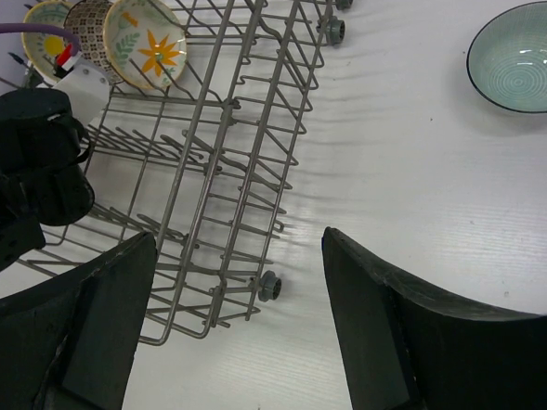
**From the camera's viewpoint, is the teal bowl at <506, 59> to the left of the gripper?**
nope

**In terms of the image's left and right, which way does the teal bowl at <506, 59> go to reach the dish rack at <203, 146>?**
left

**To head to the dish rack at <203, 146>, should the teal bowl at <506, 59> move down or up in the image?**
down

